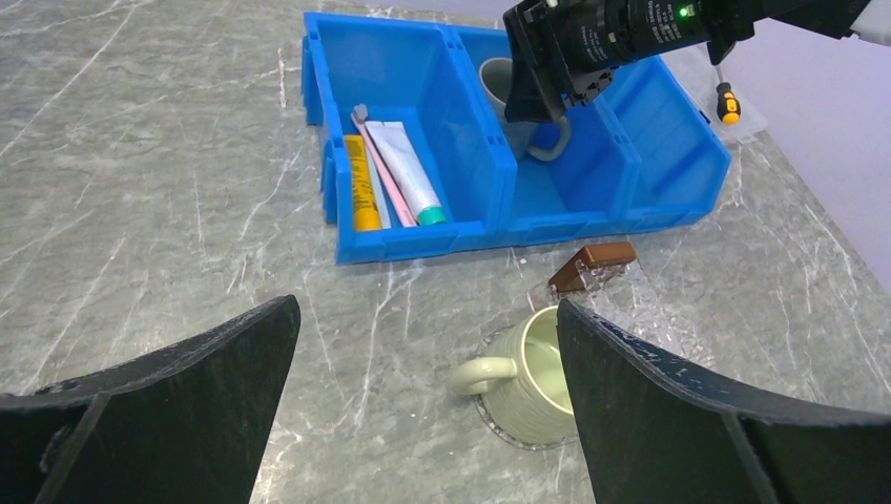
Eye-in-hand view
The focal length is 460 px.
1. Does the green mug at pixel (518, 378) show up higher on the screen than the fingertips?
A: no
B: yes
A: no
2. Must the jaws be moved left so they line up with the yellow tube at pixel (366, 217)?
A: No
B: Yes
B: Yes
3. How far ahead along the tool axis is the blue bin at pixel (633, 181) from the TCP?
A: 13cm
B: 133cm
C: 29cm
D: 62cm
C: 29cm
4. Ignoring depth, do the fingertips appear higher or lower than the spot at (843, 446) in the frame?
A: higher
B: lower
A: higher
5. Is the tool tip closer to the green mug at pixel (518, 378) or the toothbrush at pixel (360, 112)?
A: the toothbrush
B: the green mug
B: the green mug
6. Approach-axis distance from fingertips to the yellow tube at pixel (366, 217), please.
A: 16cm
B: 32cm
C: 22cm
C: 22cm
